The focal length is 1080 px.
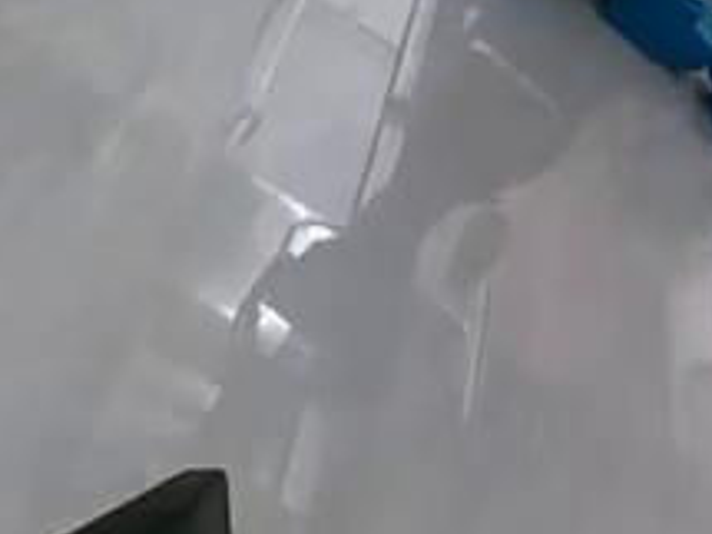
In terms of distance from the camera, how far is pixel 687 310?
0.389 metres

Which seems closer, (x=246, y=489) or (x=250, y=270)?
(x=246, y=489)

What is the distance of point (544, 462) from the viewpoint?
29.0cm

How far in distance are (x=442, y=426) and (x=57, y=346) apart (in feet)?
0.326

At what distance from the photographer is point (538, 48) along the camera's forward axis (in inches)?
18.30

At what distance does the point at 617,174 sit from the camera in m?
0.428

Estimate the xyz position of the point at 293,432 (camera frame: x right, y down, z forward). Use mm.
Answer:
(-14, 39, 250)

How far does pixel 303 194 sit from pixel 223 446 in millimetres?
96

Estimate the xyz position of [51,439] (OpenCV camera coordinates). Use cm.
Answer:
(-5.9, 3.4, 21.5)

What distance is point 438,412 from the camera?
281mm

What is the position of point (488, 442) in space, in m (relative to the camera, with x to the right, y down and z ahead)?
(0.036, 0.047, 0.283)

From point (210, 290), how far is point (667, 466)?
5.97 inches

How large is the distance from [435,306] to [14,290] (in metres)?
0.121

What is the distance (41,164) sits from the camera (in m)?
0.264

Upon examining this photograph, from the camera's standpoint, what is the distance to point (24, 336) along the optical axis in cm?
22.8

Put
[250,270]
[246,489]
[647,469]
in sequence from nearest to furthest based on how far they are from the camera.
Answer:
[246,489] < [250,270] < [647,469]

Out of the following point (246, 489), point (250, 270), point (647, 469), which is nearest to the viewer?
point (246, 489)

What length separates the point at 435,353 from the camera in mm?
296

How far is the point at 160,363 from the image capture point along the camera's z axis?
0.795ft

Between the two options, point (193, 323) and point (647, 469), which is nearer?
point (193, 323)

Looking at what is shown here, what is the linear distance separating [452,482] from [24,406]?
0.105 meters

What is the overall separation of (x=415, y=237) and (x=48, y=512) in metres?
0.154
